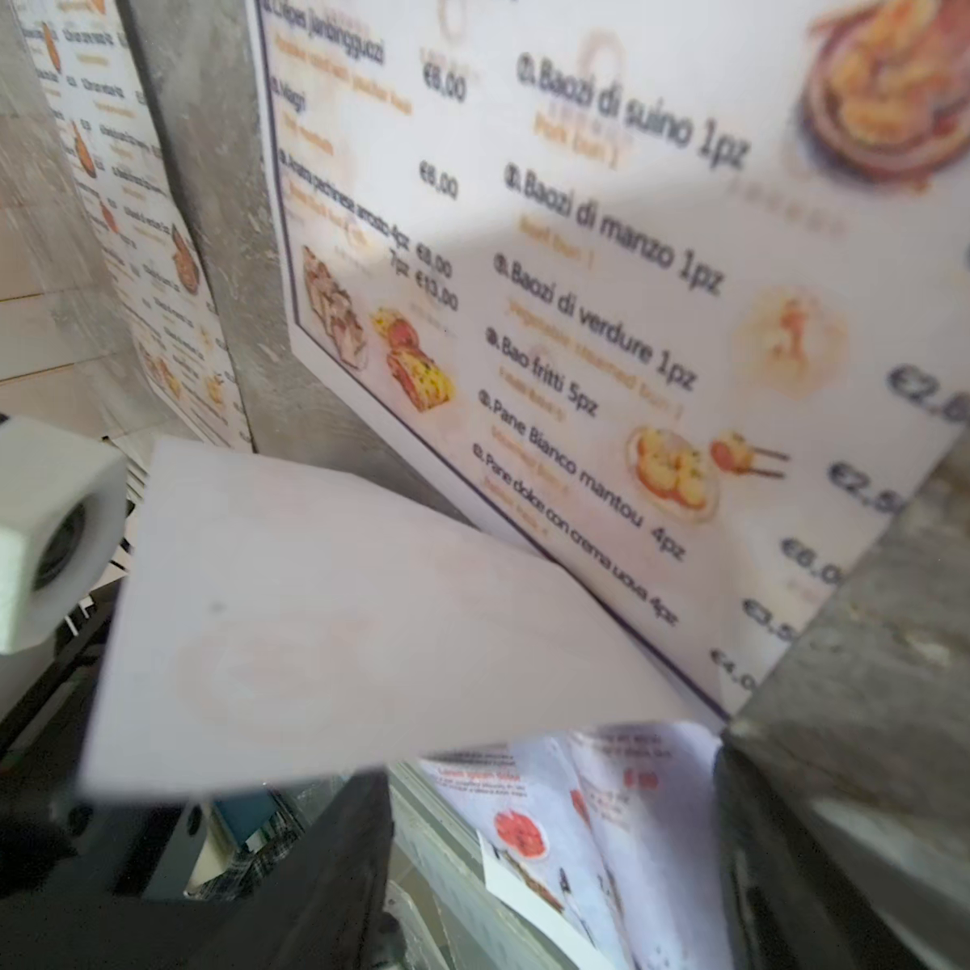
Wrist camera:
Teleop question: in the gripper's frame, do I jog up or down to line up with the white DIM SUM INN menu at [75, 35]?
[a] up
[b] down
a
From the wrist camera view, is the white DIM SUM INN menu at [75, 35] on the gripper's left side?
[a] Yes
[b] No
a
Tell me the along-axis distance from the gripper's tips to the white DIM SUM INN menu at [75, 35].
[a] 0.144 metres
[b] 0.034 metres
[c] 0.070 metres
a
